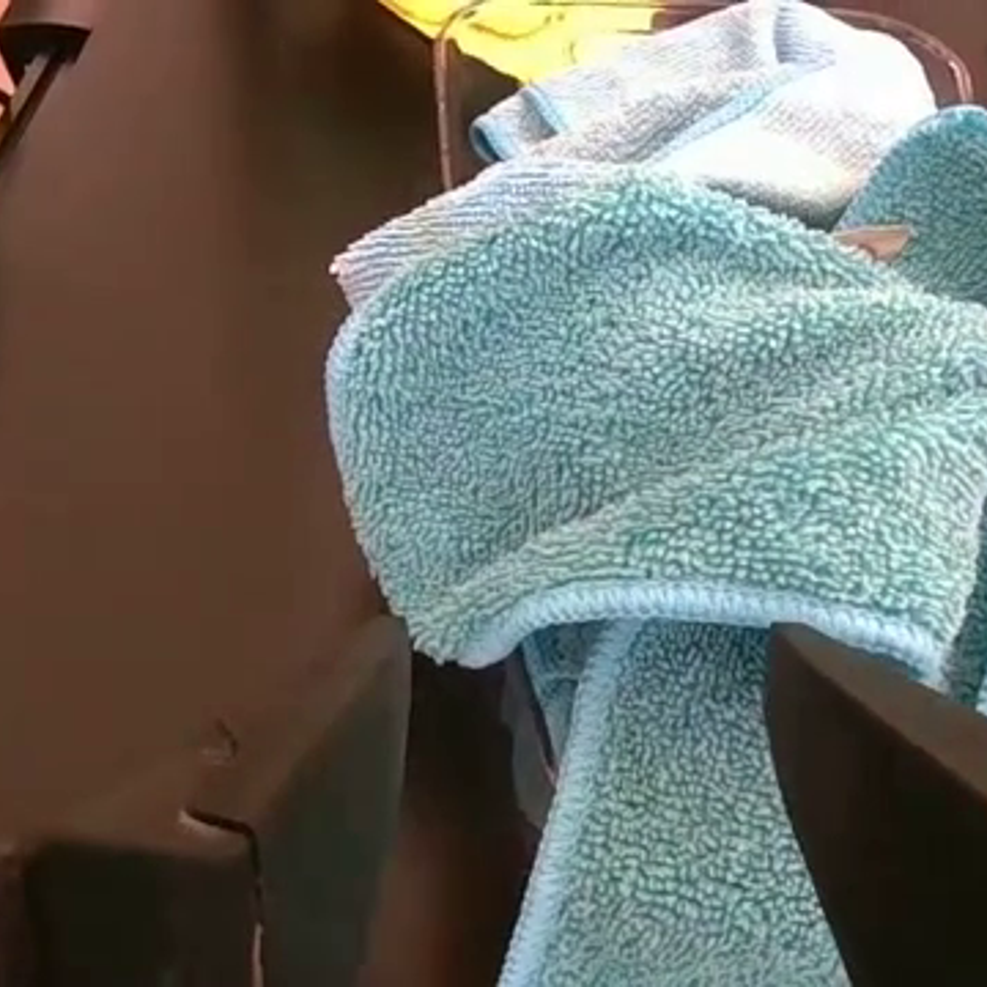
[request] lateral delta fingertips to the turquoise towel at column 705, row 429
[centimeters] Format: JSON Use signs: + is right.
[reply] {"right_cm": 2.5}
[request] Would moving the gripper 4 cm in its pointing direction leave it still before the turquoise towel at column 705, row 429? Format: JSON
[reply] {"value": true}
